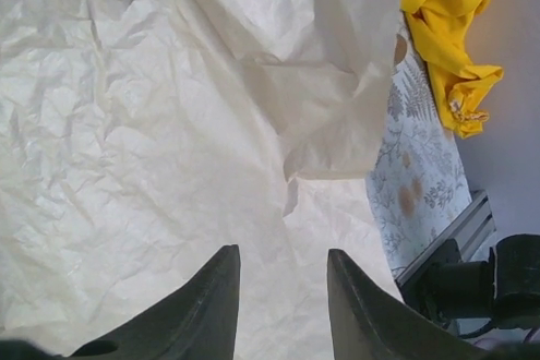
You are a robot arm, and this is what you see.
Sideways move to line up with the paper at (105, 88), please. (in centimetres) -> left 10.2 cm
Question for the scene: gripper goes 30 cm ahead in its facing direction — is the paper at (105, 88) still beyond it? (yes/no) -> no
